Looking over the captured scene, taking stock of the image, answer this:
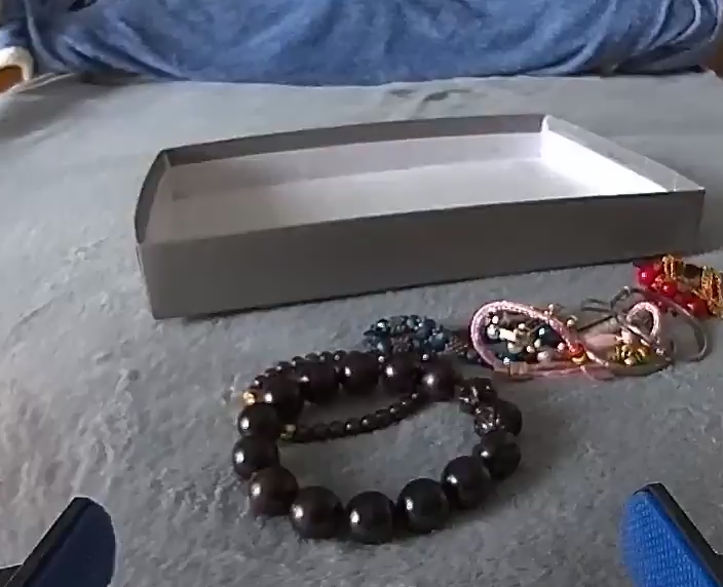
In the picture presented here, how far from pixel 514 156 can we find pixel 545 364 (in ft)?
0.911

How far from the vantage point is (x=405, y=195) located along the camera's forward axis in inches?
15.88

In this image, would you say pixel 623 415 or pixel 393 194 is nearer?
pixel 623 415

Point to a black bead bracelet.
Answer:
(371, 514)

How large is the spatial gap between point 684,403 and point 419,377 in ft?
0.315

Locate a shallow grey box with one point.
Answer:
[422,247]

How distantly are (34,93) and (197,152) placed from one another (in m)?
0.556

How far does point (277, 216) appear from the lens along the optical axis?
379 millimetres

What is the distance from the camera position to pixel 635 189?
369 millimetres

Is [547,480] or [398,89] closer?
[547,480]

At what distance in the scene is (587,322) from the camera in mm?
258

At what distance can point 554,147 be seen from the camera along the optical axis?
45.4cm

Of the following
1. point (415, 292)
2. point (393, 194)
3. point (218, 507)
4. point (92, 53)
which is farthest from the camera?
point (92, 53)

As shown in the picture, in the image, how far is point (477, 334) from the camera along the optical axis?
23.9cm

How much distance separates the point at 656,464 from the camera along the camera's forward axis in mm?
175

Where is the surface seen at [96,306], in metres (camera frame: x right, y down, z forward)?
(-0.128, 0.005, 0.287)

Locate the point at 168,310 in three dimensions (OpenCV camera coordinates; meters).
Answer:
(-0.082, 0.007, 0.261)

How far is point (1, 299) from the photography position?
29.6 cm

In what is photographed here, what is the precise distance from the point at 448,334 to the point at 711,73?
112.9 centimetres
